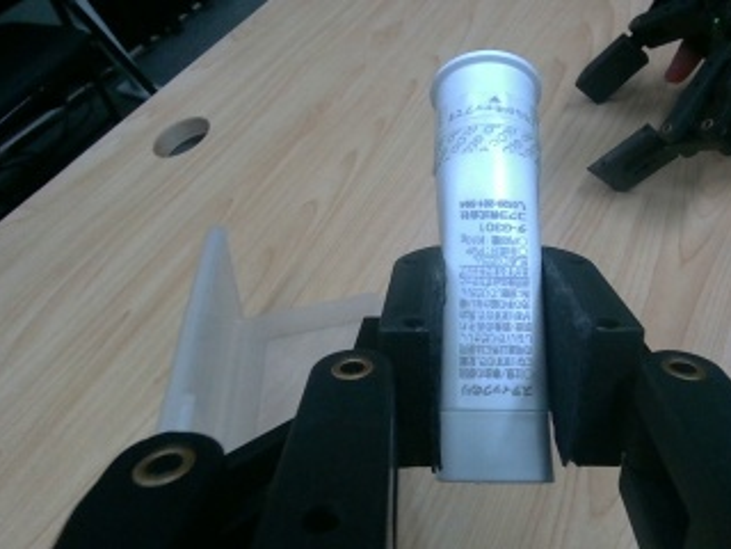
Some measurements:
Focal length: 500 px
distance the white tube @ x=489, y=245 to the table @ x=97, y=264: 33.2 centimeters
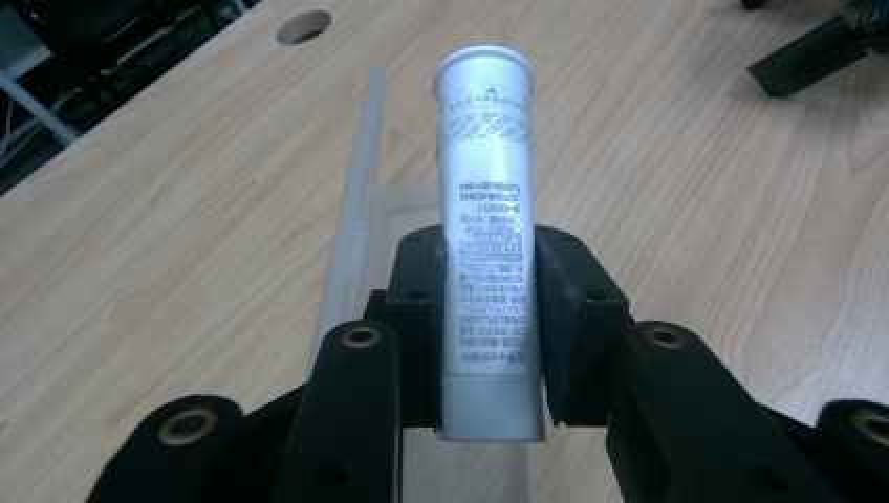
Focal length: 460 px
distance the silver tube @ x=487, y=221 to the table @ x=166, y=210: 26.6 centimeters
